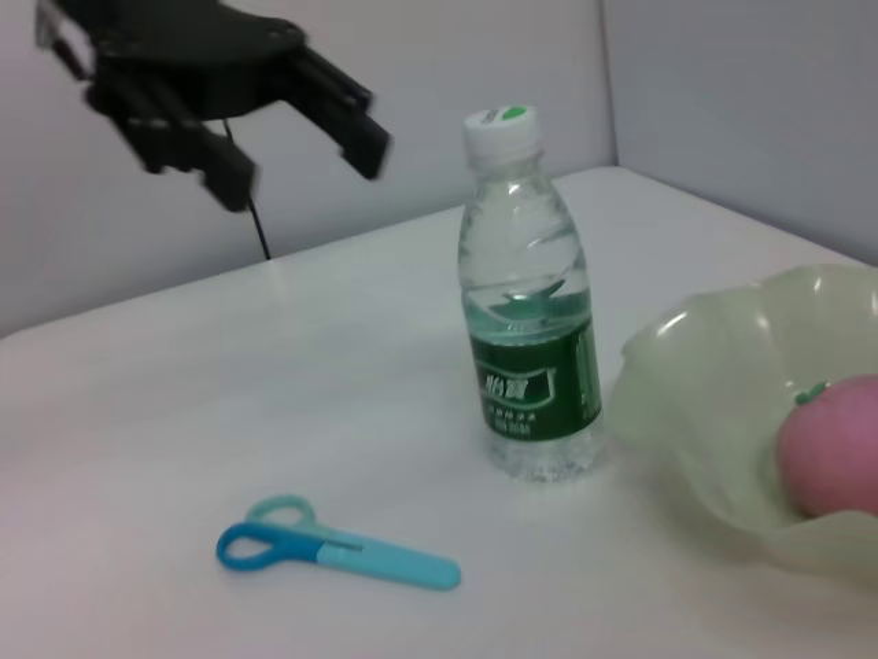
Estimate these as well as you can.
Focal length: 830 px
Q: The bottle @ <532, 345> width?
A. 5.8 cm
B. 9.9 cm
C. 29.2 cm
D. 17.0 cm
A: A
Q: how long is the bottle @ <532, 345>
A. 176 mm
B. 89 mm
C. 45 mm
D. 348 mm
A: A
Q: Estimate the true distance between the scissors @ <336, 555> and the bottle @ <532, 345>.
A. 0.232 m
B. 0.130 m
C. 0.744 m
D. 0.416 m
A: B
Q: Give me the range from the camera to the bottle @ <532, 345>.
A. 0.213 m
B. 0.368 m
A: B
